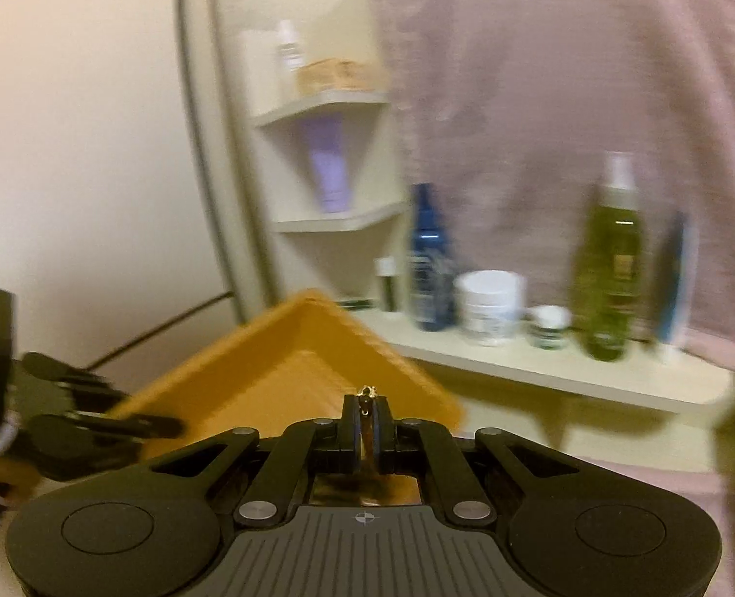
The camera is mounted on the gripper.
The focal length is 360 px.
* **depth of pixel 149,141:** 44.5 centimetres.
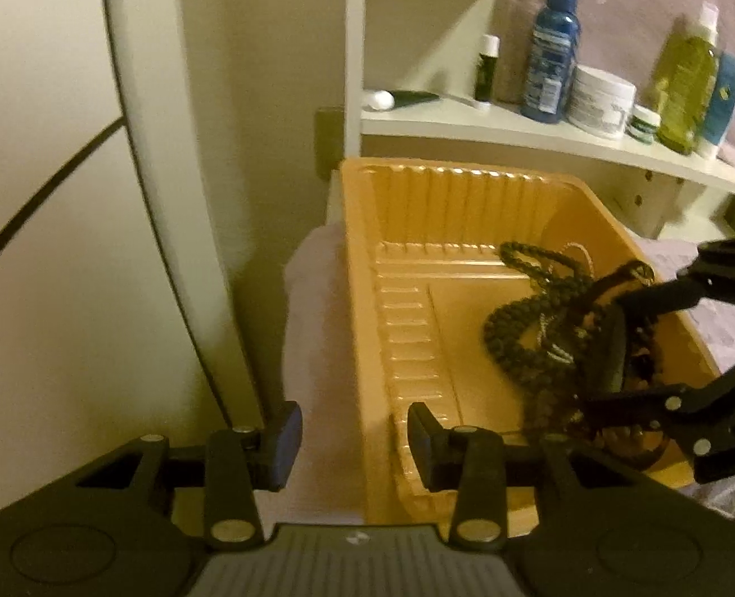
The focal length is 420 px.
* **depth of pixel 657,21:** 27.4 centimetres.
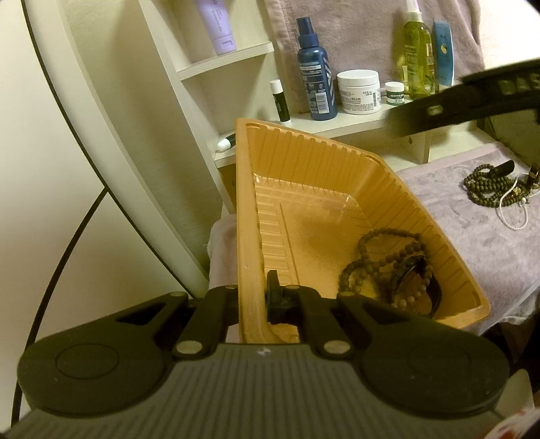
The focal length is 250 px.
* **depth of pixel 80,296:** 26.4 centimetres.
